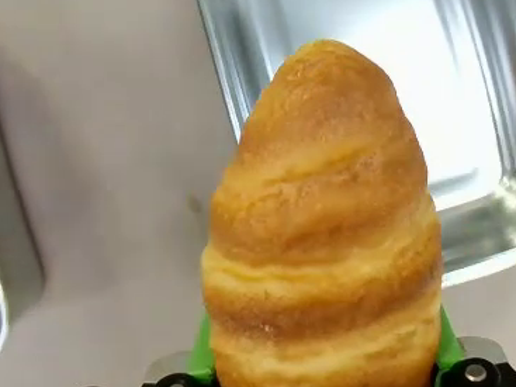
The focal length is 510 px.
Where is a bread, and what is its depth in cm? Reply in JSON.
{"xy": [322, 269], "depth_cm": 9.9}
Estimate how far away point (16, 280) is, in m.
0.226
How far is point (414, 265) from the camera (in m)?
0.101
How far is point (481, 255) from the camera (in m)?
0.200
